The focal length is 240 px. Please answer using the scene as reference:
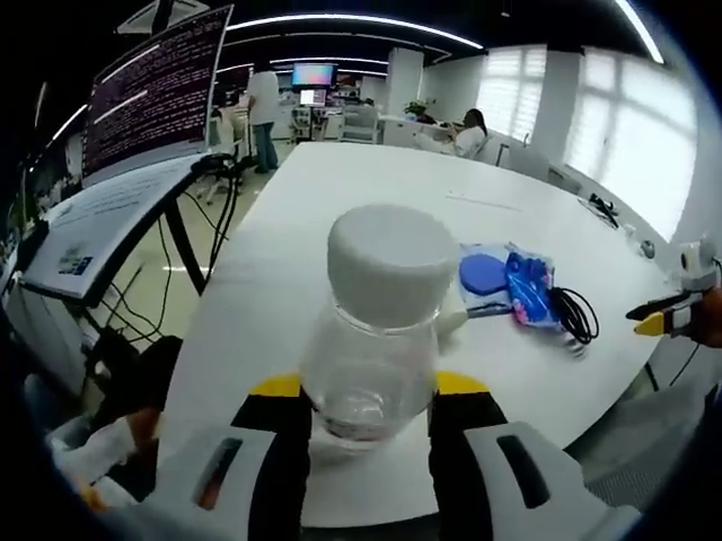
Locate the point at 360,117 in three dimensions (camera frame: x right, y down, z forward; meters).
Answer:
(-0.118, -2.031, 2.752)

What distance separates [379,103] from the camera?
17.037ft

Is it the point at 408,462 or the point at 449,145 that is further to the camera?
the point at 449,145

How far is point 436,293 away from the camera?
6.0 centimetres

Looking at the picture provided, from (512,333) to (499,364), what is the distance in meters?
0.057

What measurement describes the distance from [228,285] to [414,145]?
9.513ft

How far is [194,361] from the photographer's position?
18.3 centimetres

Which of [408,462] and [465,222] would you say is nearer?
[408,462]

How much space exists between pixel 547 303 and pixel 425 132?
10.868ft

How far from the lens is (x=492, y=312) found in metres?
0.278

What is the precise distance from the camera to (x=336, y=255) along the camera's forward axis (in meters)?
0.061

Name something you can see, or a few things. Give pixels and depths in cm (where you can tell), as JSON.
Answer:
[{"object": "white table", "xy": [339, 192], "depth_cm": 51.5}, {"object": "clear plastic bottle", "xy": [372, 360]}]

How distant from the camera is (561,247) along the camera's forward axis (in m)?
0.466

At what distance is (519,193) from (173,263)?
7.045 ft

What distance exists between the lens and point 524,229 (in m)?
0.503

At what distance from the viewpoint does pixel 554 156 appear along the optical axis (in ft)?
6.954

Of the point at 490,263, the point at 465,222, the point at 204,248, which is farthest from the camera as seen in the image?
the point at 204,248

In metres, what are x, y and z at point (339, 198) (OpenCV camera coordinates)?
(-0.064, -0.148, 0.488)
